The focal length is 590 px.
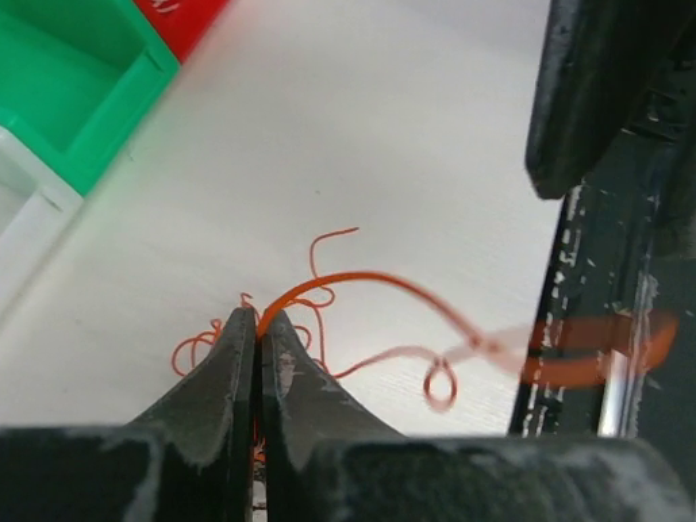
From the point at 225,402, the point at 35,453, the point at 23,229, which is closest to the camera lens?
the point at 35,453

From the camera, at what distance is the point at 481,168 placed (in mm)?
458

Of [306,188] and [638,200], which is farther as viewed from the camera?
[638,200]

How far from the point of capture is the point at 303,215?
16.26 inches

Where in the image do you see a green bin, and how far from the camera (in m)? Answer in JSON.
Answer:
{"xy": [10, 39], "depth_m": 0.406}

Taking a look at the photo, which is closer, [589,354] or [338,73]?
[589,354]

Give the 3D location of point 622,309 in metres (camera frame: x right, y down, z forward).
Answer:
(0.191, 0.033, 0.441)

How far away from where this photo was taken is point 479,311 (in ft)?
1.371

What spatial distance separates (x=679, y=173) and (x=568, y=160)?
1.5cm

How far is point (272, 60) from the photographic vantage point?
0.452 m

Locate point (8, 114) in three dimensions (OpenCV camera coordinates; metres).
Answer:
(-0.194, -0.084, 0.308)

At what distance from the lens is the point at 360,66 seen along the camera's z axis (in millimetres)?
467

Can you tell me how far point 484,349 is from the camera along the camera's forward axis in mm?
410

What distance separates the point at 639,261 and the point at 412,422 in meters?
0.214

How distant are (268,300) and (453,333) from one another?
5.00 inches

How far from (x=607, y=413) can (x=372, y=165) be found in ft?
0.755

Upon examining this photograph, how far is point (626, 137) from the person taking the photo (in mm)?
497

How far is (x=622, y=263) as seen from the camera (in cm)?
45.5
